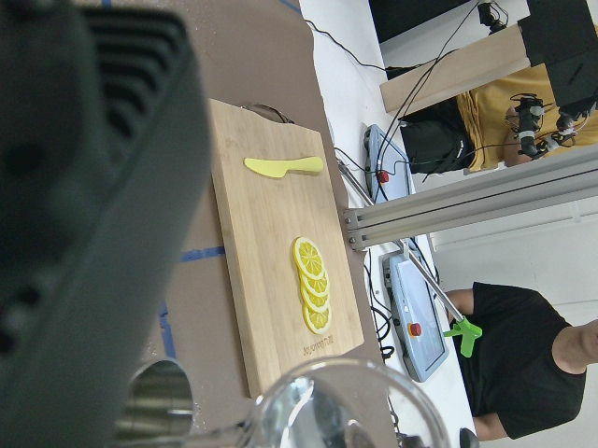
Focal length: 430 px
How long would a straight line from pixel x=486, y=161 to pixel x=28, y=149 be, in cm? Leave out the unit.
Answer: 173.8
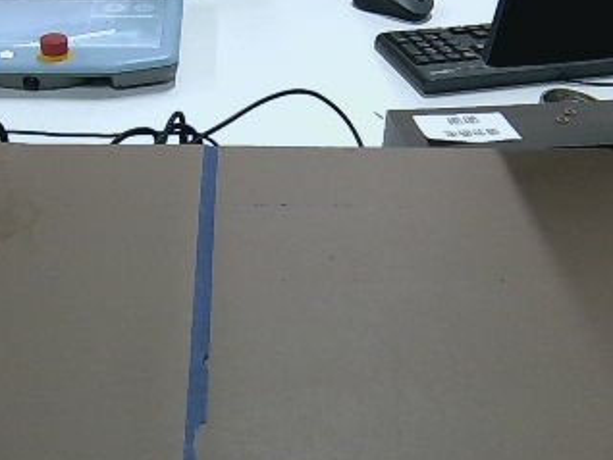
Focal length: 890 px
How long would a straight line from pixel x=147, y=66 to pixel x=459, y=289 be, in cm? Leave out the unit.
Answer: 52.0
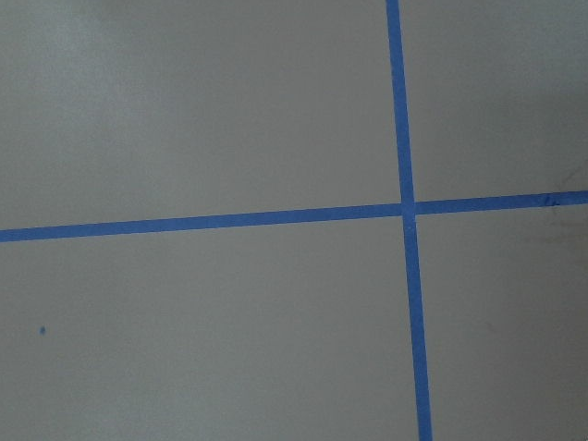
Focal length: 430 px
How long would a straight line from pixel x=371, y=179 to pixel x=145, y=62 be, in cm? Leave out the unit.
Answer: 20.7
